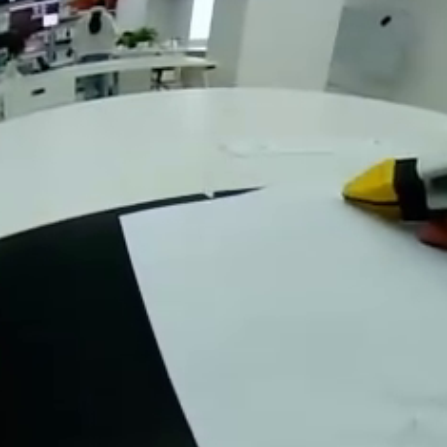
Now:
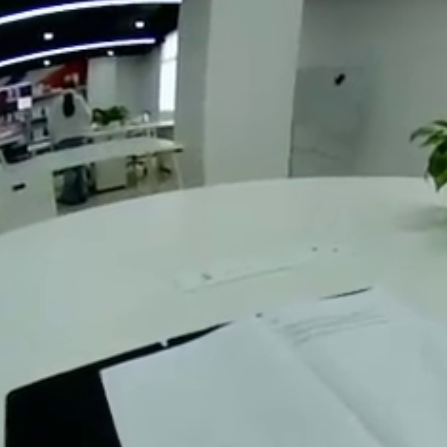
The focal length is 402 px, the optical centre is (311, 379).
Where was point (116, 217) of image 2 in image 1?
[144, 103]
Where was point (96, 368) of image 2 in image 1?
[116, 214]
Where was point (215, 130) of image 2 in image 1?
[251, 53]
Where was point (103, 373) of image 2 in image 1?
[124, 220]
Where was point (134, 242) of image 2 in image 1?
[169, 117]
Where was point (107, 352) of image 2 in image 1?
[132, 200]
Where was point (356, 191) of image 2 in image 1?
[409, 114]
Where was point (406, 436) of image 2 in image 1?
out of view
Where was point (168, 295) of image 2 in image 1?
[214, 157]
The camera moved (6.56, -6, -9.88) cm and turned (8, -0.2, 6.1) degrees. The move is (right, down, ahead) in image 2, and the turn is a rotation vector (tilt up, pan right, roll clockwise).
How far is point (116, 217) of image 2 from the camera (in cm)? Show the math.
Same point in image 1: (144, 103)
Lens distortion: too large to triangulate
Depth ≈ 78.0 cm
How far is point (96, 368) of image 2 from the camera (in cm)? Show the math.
Same point in image 1: (116, 214)
Lens distortion: too large to triangulate
Depth ≈ 37.7 cm
